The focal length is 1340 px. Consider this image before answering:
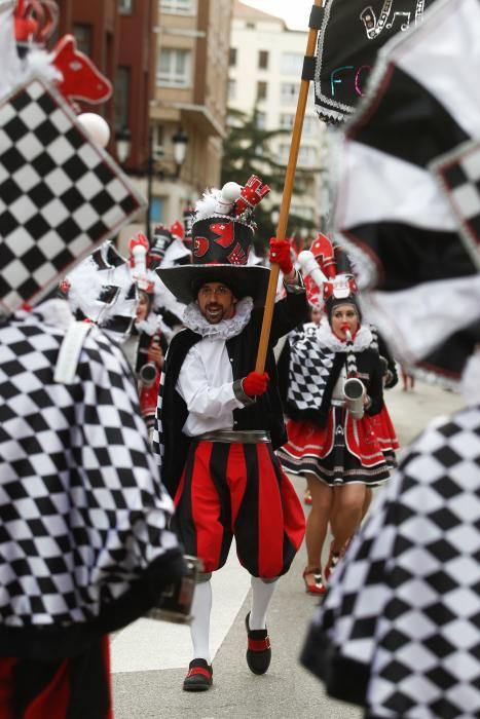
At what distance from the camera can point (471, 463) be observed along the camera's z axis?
3.01 m

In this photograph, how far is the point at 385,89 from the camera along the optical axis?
10.4 feet

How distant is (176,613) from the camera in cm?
388

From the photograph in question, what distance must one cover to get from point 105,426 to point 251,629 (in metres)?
3.15

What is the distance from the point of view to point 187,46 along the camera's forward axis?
196 feet

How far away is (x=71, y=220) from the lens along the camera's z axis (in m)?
3.74

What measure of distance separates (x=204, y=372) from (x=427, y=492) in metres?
3.49

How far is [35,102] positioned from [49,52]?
19 centimetres

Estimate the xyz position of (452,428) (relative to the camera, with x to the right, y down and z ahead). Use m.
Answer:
(0.48, 0.16, 3.04)

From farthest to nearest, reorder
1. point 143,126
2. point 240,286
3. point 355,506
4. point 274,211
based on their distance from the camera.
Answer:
point 274,211 > point 143,126 > point 355,506 > point 240,286

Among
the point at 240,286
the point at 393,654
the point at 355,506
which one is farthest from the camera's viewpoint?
the point at 355,506

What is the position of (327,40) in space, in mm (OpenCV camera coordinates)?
(453, -1656, 6957)

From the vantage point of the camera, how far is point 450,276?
3.06 metres

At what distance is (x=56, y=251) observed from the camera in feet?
12.3

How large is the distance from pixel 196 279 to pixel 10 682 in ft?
10.3

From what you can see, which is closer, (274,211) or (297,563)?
(297,563)

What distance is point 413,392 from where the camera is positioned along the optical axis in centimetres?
2450

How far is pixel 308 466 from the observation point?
8.53 m

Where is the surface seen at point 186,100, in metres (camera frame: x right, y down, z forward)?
(-2.32, -11.25, 58.12)

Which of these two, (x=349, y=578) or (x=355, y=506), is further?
(x=355, y=506)

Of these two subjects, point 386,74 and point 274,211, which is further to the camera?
point 274,211

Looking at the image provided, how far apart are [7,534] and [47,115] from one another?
1154 millimetres

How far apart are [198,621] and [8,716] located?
2550 millimetres
